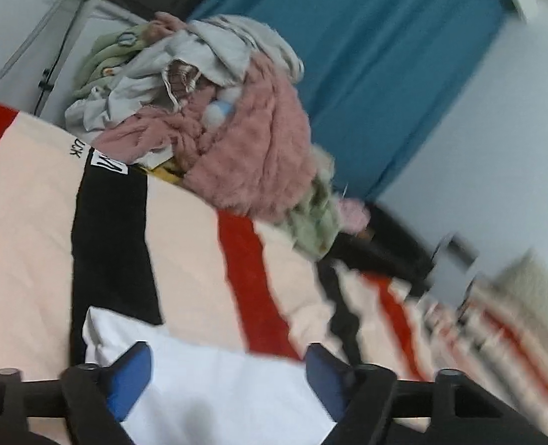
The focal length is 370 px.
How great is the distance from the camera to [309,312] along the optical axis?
0.536m

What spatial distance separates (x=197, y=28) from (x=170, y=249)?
92.2 centimetres

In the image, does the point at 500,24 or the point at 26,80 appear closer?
the point at 26,80

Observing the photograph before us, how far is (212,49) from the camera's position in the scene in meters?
1.051

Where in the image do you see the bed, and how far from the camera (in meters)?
(15,233), 0.257 meters

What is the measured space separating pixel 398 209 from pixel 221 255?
1748 mm

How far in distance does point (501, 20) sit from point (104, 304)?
106.12 inches

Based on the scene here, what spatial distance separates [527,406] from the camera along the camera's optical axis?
0.854 meters

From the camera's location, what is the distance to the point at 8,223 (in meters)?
0.259

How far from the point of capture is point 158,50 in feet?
3.346

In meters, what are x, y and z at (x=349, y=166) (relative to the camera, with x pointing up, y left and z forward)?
(0.311, -0.414, 1.998)

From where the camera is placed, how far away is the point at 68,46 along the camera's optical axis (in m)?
0.974

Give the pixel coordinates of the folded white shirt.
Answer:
(205, 391)

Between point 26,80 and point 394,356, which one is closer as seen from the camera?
point 394,356

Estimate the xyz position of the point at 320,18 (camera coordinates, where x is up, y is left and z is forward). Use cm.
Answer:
(93.5, -23.3, 150.9)

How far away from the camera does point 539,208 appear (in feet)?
4.689

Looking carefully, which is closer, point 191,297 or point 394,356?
point 191,297

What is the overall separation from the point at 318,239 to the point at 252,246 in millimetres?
835

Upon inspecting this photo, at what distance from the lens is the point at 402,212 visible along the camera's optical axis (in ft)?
6.634
